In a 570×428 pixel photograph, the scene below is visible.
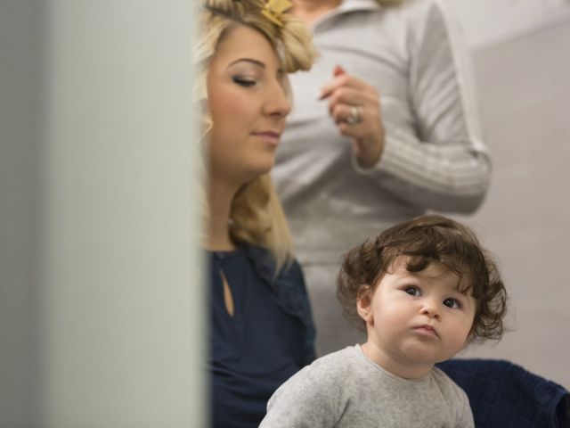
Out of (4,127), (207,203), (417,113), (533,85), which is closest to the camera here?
(4,127)

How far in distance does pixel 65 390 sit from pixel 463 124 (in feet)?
3.99

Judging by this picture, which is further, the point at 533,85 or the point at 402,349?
the point at 533,85

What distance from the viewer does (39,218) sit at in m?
0.38

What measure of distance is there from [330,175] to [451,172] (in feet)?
0.72

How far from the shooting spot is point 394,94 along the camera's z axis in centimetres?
148

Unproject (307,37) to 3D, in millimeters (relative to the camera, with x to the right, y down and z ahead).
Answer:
(36, -277, 1237)

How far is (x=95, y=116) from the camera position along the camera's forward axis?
1.28 feet

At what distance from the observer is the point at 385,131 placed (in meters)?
1.38

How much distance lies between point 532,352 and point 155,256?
1462 mm

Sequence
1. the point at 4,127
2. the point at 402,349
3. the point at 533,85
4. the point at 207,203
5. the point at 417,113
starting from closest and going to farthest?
the point at 4,127 < the point at 402,349 < the point at 207,203 < the point at 417,113 < the point at 533,85

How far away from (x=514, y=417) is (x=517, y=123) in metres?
0.95

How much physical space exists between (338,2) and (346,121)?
1.03 feet

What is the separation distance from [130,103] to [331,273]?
101 cm

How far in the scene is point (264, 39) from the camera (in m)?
1.19

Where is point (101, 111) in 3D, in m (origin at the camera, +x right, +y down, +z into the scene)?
(-0.09, -0.05, 0.39)

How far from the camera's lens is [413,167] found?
4.59 ft

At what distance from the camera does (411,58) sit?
150 cm

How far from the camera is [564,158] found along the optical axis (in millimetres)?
1712

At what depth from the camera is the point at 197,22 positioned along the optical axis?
44.6 inches

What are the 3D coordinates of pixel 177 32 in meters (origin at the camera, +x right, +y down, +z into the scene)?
(-0.06, -0.09, 0.41)

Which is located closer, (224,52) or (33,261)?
(33,261)

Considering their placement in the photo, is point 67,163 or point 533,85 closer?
point 67,163
